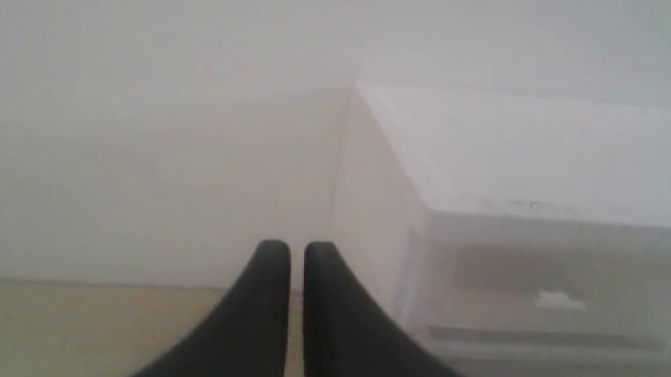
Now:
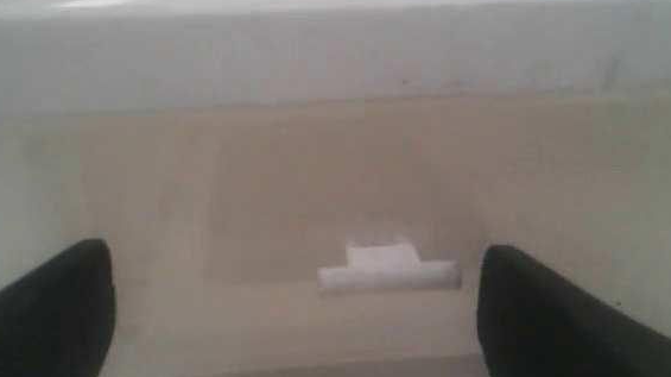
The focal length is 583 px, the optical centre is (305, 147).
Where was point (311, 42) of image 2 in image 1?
[563, 226]
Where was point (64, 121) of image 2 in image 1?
[471, 239]
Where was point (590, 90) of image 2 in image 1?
[649, 250]
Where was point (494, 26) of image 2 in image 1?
[623, 228]
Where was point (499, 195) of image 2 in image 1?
[605, 278]
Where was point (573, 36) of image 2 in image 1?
[648, 233]
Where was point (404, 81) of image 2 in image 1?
[588, 241]
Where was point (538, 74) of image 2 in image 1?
[633, 243]
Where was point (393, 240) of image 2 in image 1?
[560, 289]
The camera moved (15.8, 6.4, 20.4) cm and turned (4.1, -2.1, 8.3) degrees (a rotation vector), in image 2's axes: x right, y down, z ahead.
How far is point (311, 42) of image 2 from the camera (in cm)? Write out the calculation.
In image 1: (563, 226)
Lens distortion: small
Without the rotation = (563, 226) rotated by (-4.1, 2.1, -8.3) degrees = (604, 230)
Shift in x = 604 − 311 = 293 px
Pixels from centre = 604 − 305 = 299 px
Depth = (focal length × move right − pixels from centre × move ahead) ÷ shift = (583 × 15.8 − 299 × 20.4) ÷ 293 = (9211.4 − 6099.6) ÷ 293 = 3111.8 ÷ 293 = 10.6 cm
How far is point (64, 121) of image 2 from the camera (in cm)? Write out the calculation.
In image 1: (471, 239)
Lens distortion: small
Without the rotation = (471, 239) rotated by (-4.1, 2.1, -8.3) degrees = (511, 256)
Shift in x = 511 − 64 = 447 px
Pixels from centre = 511 − 305 = 206 px
Depth = (focal length × move right − pixels from centre × move ahead) ÷ shift = (583 × 15.8 − 206 × 20.4) ÷ 447 = (9211.4 − 4202.4) ÷ 447 = 5009 ÷ 447 = 11.2 cm
